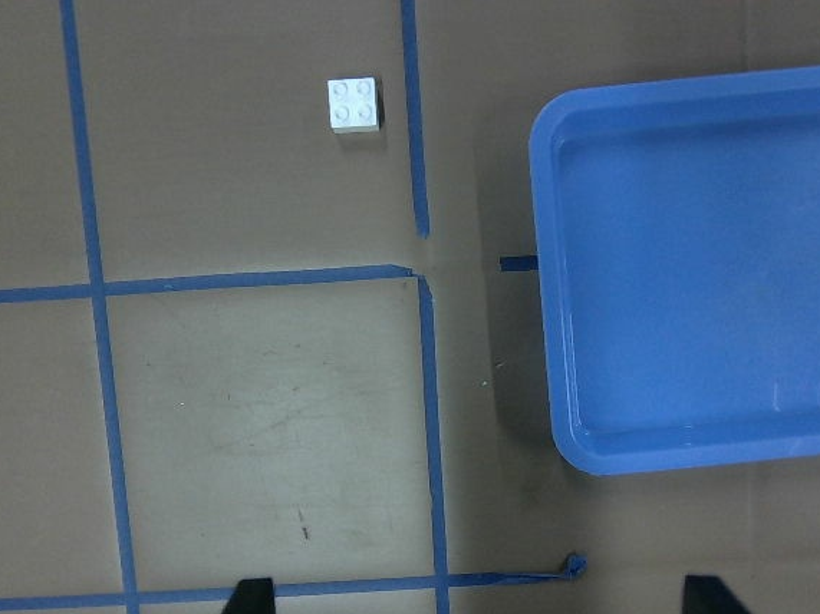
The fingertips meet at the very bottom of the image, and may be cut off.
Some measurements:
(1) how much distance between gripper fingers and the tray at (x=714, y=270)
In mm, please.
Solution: It's 399 millimeters.
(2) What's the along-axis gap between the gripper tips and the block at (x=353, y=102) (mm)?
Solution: Approx. 323 millimeters.
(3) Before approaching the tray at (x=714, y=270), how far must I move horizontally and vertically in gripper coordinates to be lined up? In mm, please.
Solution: It's 193 millimeters to the right and 75 millimeters up.
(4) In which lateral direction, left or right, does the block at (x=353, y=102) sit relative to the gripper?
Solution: Left for the block at (x=353, y=102).
